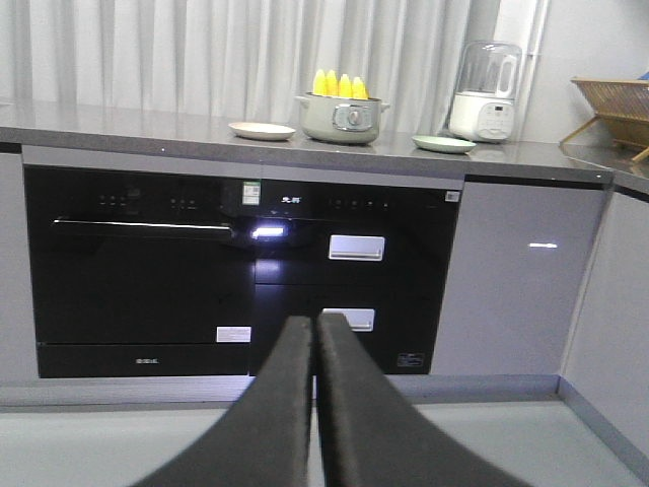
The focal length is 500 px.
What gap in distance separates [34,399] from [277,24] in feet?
4.771

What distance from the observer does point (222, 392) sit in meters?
1.550

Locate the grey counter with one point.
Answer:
(152, 132)

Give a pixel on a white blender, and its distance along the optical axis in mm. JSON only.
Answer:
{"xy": [484, 92], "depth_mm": 1891}

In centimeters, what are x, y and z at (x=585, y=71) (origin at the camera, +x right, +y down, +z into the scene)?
(112.5, -62.5, 208.7)

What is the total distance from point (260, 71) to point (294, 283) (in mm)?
847

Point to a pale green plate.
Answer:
(443,144)

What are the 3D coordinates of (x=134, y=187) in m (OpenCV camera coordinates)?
(-0.463, -0.093, 1.309)

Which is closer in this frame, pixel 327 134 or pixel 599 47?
pixel 327 134

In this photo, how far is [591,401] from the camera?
5.182 feet

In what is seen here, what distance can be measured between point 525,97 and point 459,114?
1.185ft

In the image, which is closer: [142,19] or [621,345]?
[621,345]

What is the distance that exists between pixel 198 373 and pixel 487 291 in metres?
0.914

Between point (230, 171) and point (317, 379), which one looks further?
point (230, 171)

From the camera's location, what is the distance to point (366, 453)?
0.213ft

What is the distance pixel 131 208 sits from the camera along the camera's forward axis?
1.324 meters

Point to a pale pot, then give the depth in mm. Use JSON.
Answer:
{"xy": [343, 119], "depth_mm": 1437}

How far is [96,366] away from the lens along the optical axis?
144.5 centimetres

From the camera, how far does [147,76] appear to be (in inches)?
72.11

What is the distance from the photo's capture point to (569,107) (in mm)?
2126

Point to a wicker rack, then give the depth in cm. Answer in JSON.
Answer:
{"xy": [617, 107], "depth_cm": 195.5}

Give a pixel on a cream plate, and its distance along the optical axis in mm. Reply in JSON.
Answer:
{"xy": [263, 130], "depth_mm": 1517}

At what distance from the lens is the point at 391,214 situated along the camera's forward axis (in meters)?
1.423
